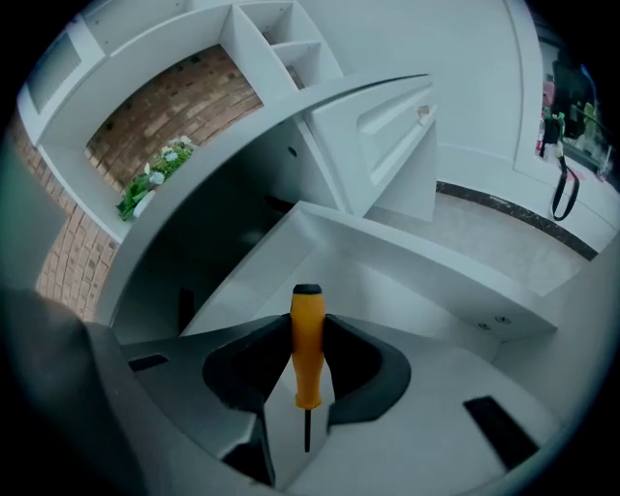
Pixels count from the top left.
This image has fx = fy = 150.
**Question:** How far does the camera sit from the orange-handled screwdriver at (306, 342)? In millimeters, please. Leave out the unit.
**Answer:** 93

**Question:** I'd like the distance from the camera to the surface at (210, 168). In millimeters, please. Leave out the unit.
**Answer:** 76

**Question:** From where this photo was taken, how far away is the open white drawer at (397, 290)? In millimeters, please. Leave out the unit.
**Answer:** 156

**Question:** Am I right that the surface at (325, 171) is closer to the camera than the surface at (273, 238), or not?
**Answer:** Yep

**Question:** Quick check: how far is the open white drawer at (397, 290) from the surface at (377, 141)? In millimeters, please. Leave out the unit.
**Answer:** 193

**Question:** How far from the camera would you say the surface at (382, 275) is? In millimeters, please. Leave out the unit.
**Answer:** 175

